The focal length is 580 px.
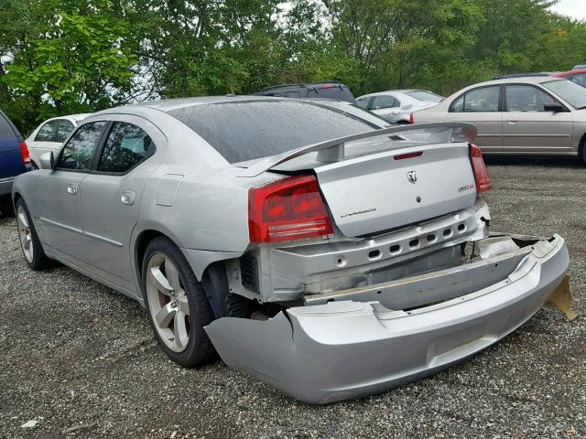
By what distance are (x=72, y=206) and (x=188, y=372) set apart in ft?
5.60

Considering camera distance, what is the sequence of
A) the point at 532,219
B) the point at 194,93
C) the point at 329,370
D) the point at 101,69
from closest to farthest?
the point at 329,370 < the point at 532,219 < the point at 101,69 < the point at 194,93

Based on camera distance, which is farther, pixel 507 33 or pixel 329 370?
pixel 507 33

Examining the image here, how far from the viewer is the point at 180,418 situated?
266 cm

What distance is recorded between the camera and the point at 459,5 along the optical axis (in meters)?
29.4

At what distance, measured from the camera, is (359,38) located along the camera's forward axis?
28.9 metres

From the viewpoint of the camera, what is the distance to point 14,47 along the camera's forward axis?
47.5 ft

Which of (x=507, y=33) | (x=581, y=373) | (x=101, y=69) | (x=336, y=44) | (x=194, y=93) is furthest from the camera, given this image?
(x=507, y=33)

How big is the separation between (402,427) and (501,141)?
8067mm

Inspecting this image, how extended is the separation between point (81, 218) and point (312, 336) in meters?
2.35

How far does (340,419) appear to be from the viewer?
8.29 ft

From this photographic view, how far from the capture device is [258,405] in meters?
2.71

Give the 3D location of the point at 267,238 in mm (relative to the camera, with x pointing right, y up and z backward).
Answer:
(-108, -81, -2482)

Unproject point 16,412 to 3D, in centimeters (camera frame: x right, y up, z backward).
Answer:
(-136, -95, -283)

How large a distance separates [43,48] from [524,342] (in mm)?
13056

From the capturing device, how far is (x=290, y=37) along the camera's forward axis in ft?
82.5

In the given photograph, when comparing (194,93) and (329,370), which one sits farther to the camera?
(194,93)

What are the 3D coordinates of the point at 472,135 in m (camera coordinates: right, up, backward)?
(0.95, 0.44, -3.04)

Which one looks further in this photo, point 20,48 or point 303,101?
point 20,48

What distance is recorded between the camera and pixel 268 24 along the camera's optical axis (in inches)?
930

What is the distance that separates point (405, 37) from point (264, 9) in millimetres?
9534

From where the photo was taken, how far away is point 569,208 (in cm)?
636

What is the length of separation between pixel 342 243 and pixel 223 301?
665mm
